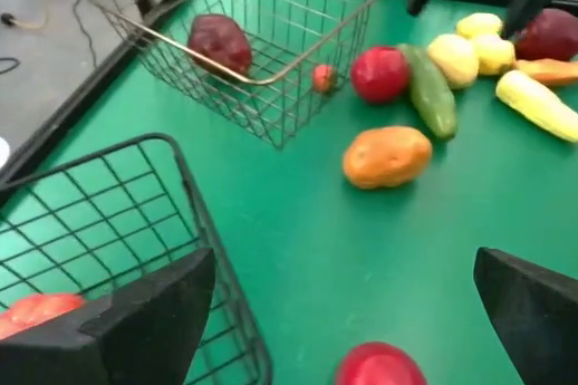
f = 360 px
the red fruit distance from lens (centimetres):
25.7
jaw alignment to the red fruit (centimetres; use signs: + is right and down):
(+3.5, +14.6)
